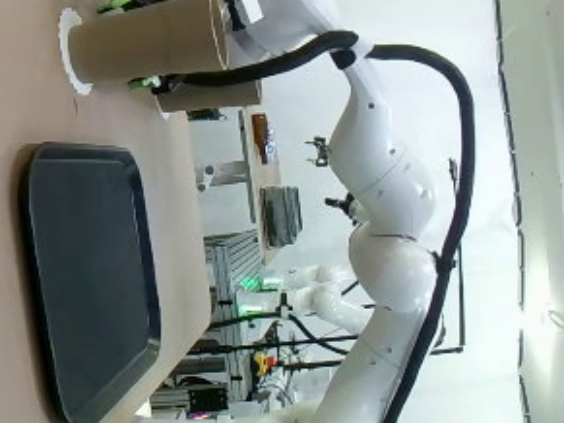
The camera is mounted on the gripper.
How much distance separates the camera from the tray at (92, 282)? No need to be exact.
The camera is 28 inches from the tray at (92, 282).

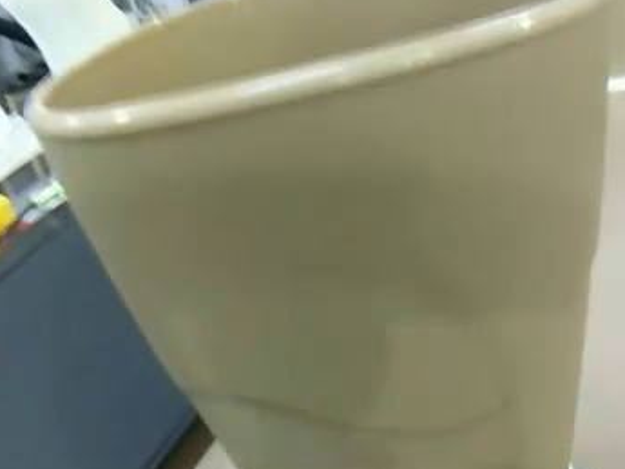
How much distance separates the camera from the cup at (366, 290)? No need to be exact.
The camera is 3 inches from the cup at (366, 290).

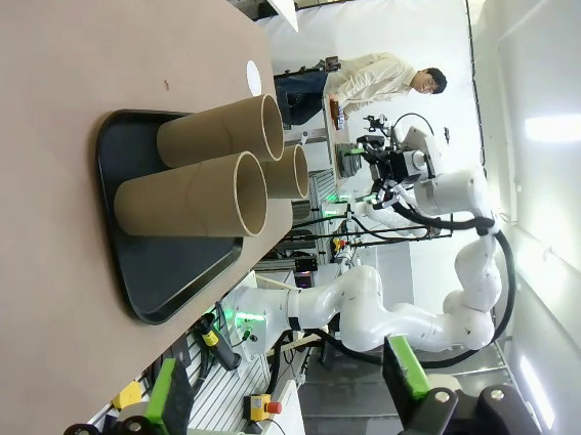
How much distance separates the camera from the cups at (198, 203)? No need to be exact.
The camera is 14 inches from the cups at (198, 203).

